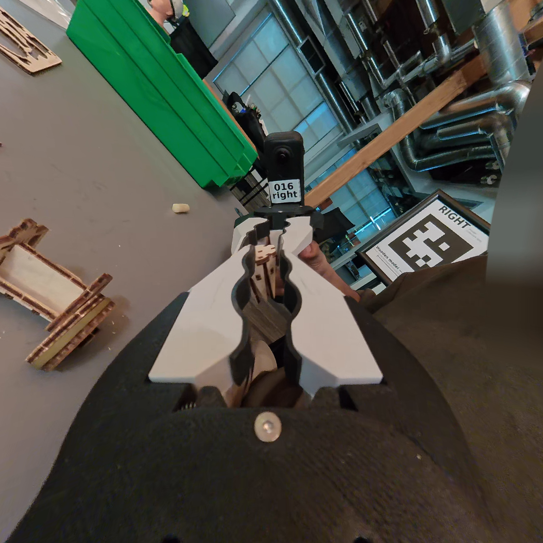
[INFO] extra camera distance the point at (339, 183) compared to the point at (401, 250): 1.91 meters
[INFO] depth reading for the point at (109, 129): 0.26 meters
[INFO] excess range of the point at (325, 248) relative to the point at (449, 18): 2.78 meters
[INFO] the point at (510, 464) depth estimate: 0.14 meters
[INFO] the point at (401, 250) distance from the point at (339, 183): 2.16 meters
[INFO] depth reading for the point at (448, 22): 2.05 meters
